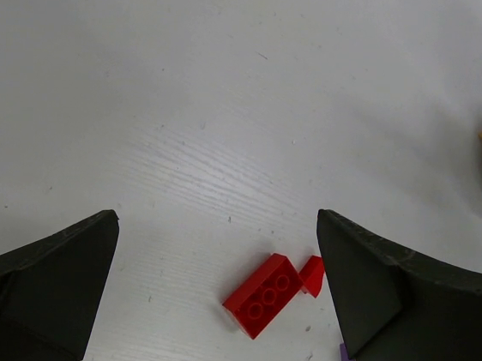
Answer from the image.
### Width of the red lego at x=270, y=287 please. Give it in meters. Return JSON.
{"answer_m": 0.036}

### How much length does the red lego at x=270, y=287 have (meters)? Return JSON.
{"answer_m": 0.063}

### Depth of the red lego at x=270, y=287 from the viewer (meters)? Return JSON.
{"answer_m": 0.272}

